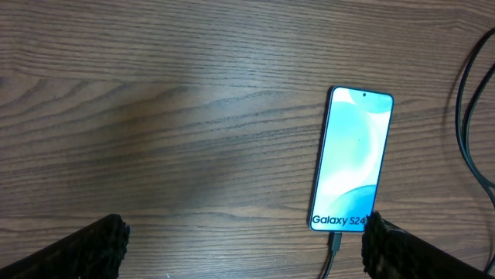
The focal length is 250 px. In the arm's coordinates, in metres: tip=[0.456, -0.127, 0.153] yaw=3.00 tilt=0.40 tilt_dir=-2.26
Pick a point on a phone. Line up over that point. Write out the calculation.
Phone: pixel (358, 115)
Spot straight below the gripper: (213, 155)
Offset right in the image ~ 0.153 m
Offset up in the image ~ 0.040 m
Image right, in the arm's axes = (cos(yaw), sin(yaw)) = (cos(3.00), sin(3.00)) = (-0.990, 0.141)
Image up, in the arm's axes = (-sin(yaw), cos(yaw)) = (-0.141, -0.990)
Move = offset right * image right + offset up * image up = 0.153 * (-0.990, 0.141) + 0.040 * (-0.141, -0.990) = (-0.157, -0.018) m
Goal = tip + move = (0.456, -0.127) + (-0.157, -0.018) = (0.299, -0.145) m
Length of the move = sqrt((-0.157)**2 + (-0.018)**2) = 0.158 m
Already lined up (within 0.02 m)? 0.158 >= 0.02, so no
